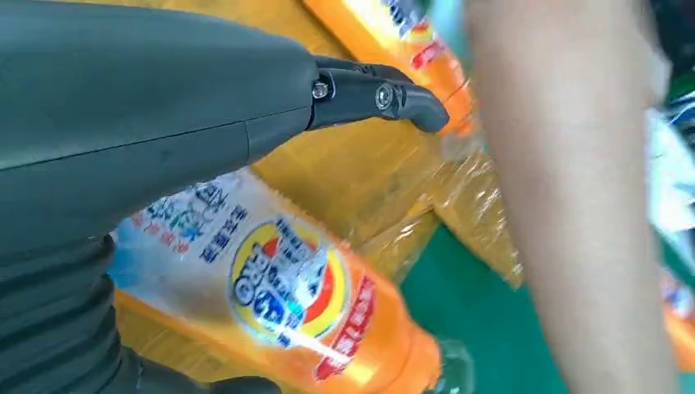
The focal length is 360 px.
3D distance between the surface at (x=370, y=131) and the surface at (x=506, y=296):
10 inches.
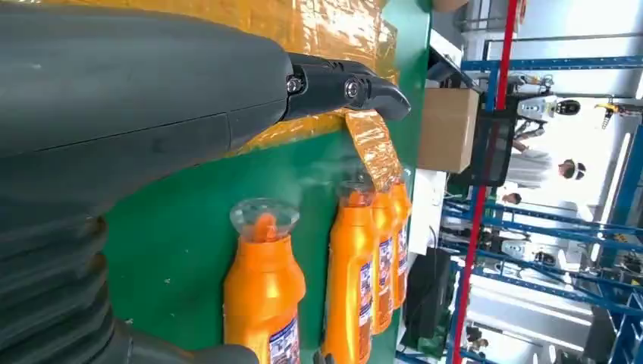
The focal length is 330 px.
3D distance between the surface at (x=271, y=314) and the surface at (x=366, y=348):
12 inches.
